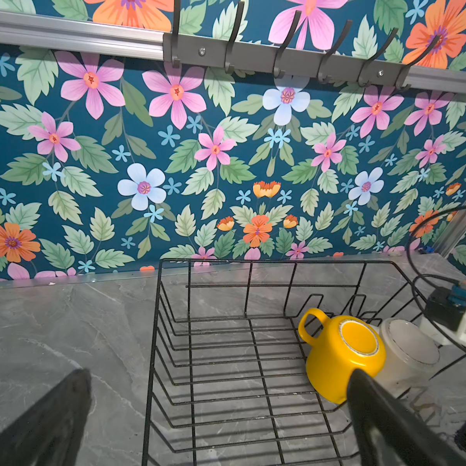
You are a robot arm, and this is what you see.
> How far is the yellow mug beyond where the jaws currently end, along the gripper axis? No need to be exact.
Around 7 inches to go.
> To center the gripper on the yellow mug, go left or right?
right
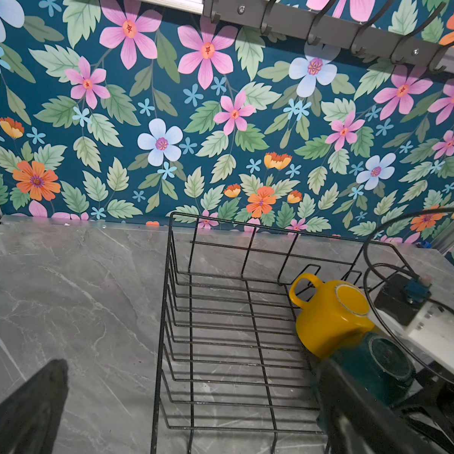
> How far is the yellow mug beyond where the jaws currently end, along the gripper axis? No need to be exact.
Around 8 inches to go.
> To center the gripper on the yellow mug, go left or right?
right
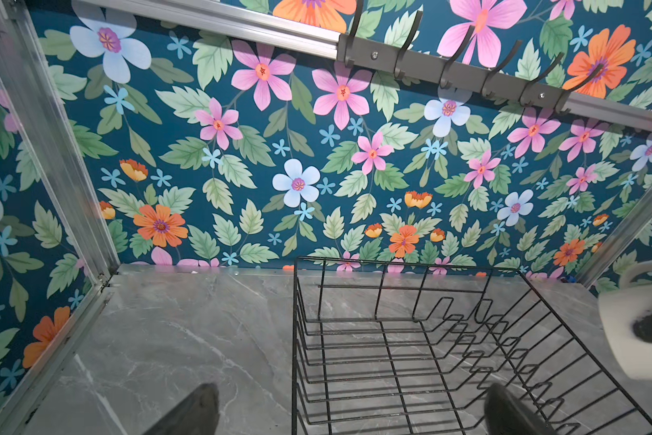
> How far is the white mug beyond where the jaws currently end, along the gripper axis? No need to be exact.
Around 5 inches to go.
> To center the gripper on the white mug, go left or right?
right
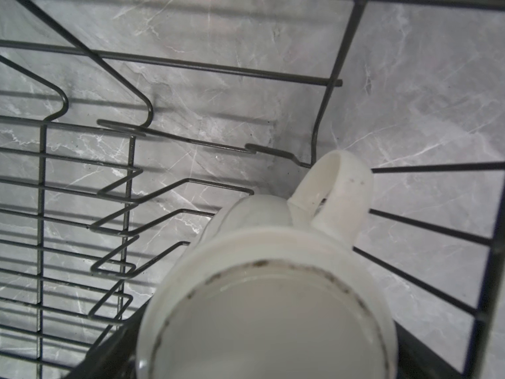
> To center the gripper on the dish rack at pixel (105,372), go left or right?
left
